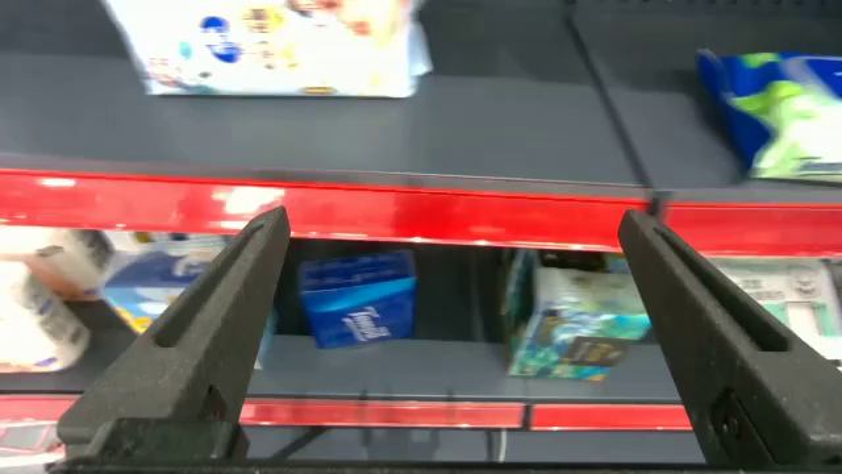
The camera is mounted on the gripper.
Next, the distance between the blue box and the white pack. roughly 32.6 cm
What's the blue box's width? roughly 14.4 cm
